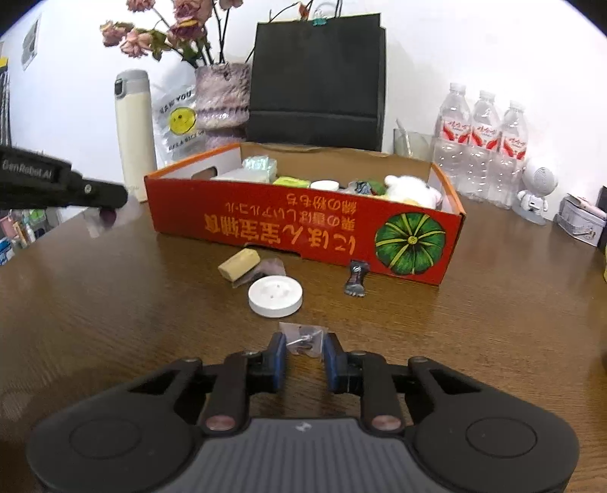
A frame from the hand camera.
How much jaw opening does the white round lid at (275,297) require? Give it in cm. approx. 4.0 cm
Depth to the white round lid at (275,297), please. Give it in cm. approx. 20.6 cm
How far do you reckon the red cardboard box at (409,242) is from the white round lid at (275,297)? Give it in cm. approx. 11.7 cm
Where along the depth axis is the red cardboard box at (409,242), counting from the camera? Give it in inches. approx. 8.7 in
